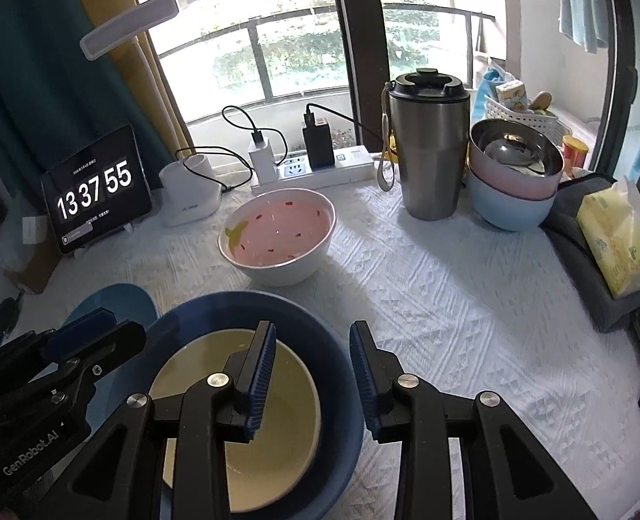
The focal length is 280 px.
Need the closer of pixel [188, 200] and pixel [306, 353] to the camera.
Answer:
Pixel [306, 353]
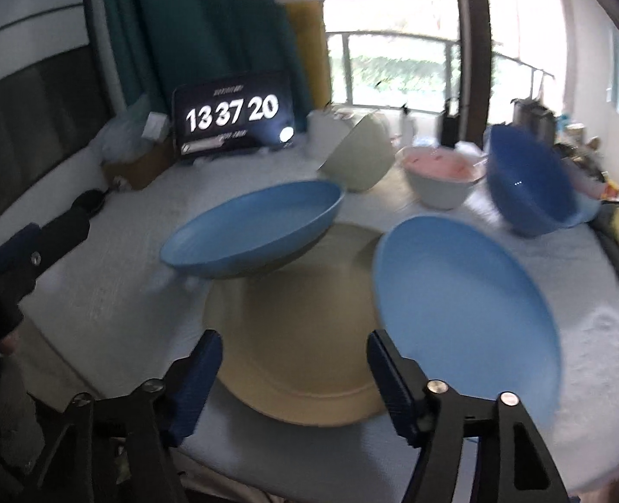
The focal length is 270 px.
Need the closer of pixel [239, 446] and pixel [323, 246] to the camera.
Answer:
Pixel [239, 446]
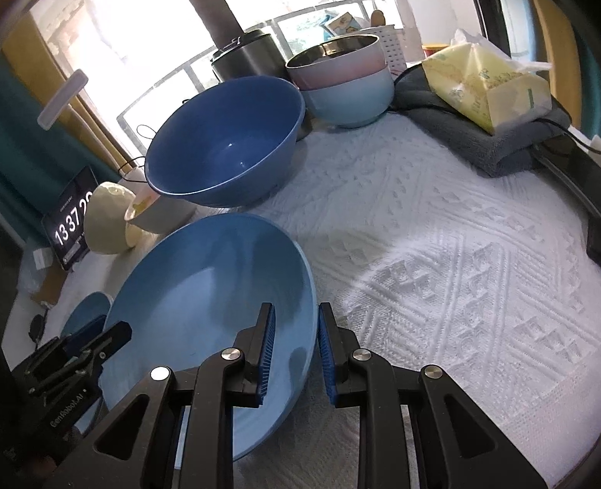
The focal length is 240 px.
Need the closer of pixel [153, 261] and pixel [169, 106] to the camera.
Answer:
Pixel [153, 261]
